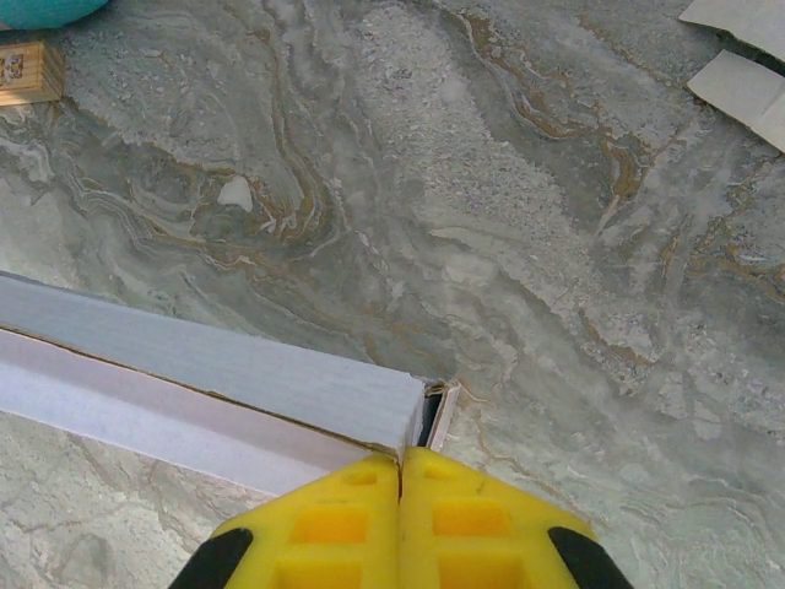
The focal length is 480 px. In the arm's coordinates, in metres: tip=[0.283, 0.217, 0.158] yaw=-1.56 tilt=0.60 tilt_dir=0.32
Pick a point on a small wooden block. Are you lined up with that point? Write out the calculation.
Small wooden block: pixel (31, 66)
Where the gripper would land if lowered straight down: (457, 403)
Error right in the image ≈ -0.239 m
Error up in the image ≈ 0.195 m
Image right, in the arm's axes = (cos(yaw), sin(yaw)) = (cos(-1.56), sin(-1.56)) = (0.011, -1.000)
Image up, in the arm's axes = (-sin(yaw), cos(yaw)) = (1.000, 0.011)
Move = error right × image right + error up × image up = -0.239 × (0.011, -1.000) + 0.195 × (1.000, 0.011) = (0.192, 0.241) m
New position = tip + move = (0.283, 0.217) + (0.192, 0.241) = (0.475, 0.458) m
Distance to move = √(0.192² + 0.241²) = 0.308 m
Lined up (within 0.02 m)? 0.308 ≥ 0.02, so no
